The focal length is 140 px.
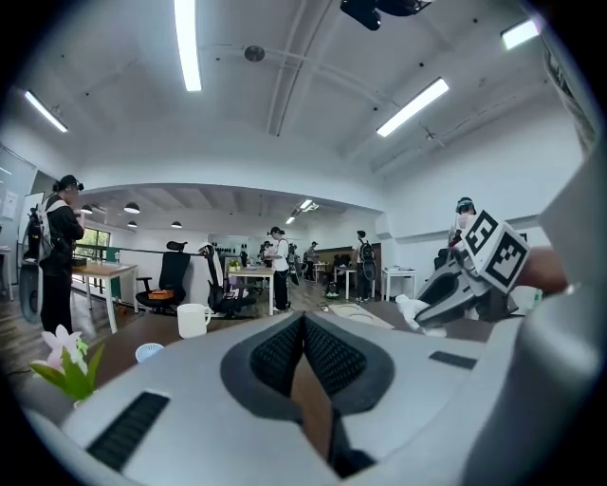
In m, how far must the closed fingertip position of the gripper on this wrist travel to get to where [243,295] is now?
1.944

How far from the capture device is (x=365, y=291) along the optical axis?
3237 millimetres

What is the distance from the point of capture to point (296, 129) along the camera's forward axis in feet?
7.952

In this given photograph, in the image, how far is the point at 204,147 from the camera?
2010 mm

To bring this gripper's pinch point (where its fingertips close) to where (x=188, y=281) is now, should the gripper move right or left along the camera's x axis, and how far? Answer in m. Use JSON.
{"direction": "left", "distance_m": 1.666}

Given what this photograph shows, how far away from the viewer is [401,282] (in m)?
2.929

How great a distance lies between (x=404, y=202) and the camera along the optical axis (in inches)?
111.35

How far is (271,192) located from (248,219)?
337.4 cm

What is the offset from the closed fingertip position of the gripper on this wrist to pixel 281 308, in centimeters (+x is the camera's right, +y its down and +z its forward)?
(-40.0, 121.4, 247.4)

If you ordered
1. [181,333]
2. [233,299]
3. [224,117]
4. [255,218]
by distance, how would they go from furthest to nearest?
[255,218] > [224,117] > [233,299] > [181,333]

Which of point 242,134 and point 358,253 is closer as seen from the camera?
point 242,134

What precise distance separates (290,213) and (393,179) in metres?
3.795

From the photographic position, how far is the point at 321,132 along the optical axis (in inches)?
96.85

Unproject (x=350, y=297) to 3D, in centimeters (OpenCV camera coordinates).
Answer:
(125.3, 143.0, 343.3)

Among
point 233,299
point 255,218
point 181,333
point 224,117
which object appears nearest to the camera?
point 181,333

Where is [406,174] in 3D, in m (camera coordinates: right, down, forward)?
(2.434, -1.580, 2.706)

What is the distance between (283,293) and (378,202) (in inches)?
118.57

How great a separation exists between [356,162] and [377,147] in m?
0.626

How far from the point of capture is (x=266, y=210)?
17.728ft

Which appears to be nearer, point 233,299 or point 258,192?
point 233,299

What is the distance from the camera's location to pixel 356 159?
10.064 feet

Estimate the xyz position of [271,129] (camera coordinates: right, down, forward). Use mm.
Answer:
(-591, -2228, 2372)

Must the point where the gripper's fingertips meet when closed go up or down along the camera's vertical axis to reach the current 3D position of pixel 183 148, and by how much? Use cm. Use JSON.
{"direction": "up", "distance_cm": 175.8}

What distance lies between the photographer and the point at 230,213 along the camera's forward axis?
17.443 feet

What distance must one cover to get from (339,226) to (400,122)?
4401mm

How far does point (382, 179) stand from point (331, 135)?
180.6 centimetres

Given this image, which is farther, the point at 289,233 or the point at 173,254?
the point at 289,233
